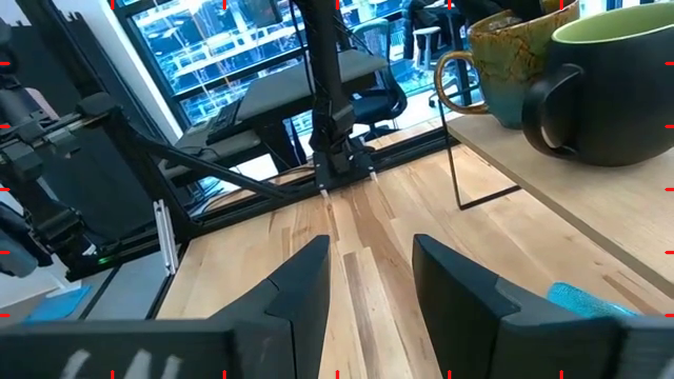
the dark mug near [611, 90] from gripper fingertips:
0.24 metres
